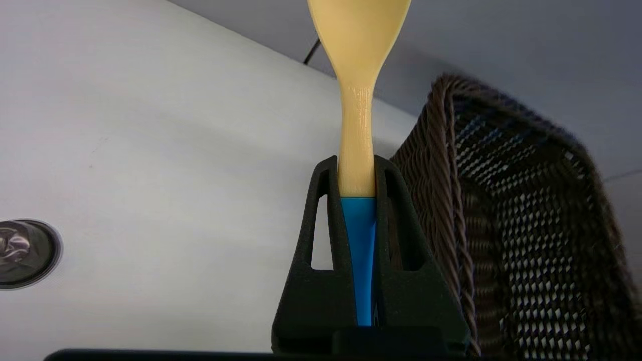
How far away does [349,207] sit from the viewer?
0.401 feet
